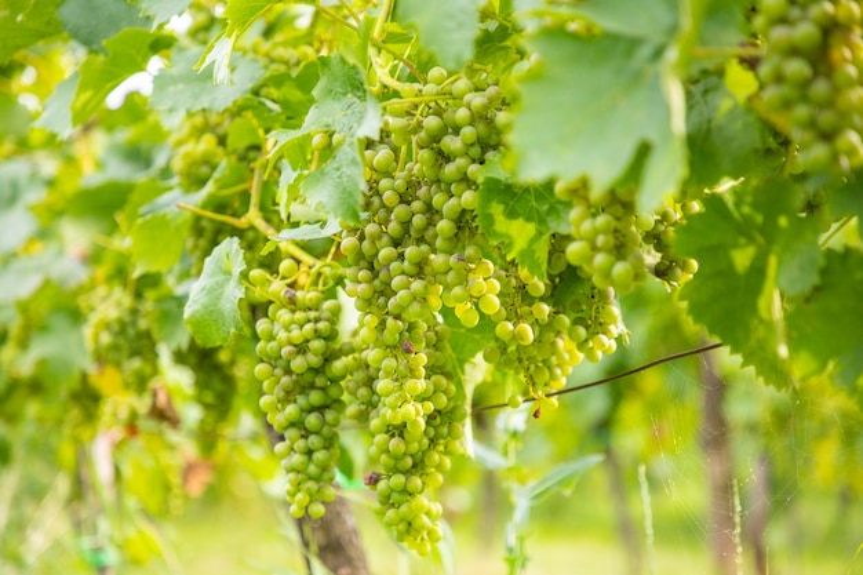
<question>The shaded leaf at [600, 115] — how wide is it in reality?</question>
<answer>Approx. 9.1 cm</answer>
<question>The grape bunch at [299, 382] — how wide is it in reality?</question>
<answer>Approx. 5.4 cm</answer>
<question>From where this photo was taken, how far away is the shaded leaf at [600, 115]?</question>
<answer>Approx. 64.9 cm</answer>
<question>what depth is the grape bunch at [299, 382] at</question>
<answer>Approx. 92.6 cm</answer>
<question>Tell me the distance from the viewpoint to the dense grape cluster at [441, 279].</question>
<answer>Approx. 79.3 cm</answer>
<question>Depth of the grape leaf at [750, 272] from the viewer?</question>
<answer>Approx. 72.5 cm</answer>
